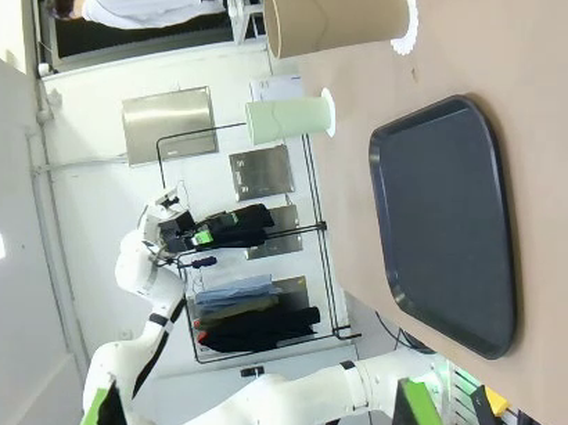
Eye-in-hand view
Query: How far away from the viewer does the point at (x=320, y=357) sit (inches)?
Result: 177.7 in.
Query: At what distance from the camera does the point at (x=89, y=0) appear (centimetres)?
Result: 210.9 cm.
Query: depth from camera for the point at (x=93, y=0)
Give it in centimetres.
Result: 209.6 cm.
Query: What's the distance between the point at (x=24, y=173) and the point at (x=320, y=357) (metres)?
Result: 3.070 m.
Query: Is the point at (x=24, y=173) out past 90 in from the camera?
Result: Yes.
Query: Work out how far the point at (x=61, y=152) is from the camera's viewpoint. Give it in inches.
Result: 162.2 in.
